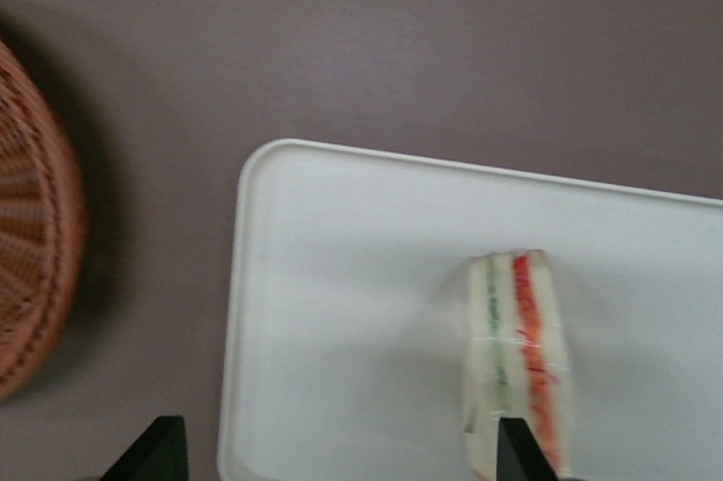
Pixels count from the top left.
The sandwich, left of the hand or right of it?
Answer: right
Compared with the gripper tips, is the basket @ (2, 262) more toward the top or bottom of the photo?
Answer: top
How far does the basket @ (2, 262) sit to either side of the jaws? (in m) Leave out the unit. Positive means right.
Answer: -0.251
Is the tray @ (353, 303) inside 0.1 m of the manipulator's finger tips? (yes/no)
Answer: no
